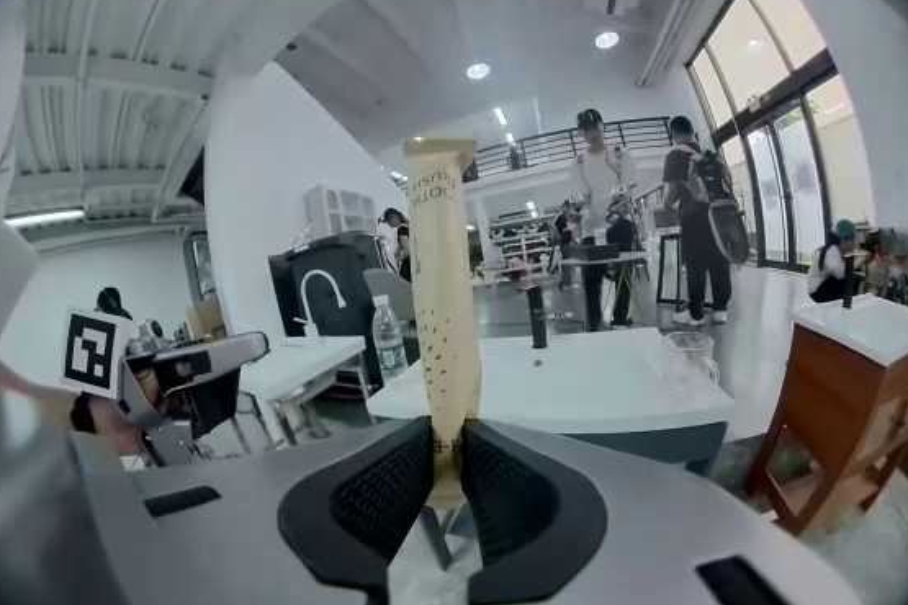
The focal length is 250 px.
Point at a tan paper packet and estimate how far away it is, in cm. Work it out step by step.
Position in the image: (440, 316)
Endpoints: (418, 325), (475, 324)
Span in the image = √((475 − 418)² + (325 − 324)²) = 57 px
Real span ≈ 2.5 cm
Depth = focal length × real span / span in the image = 250 × 2.5 / 57 = 11.0 cm
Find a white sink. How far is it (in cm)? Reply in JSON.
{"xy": [612, 376], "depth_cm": 41.3}
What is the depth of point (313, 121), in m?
2.408
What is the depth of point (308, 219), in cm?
234.1
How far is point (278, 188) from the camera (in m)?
2.003
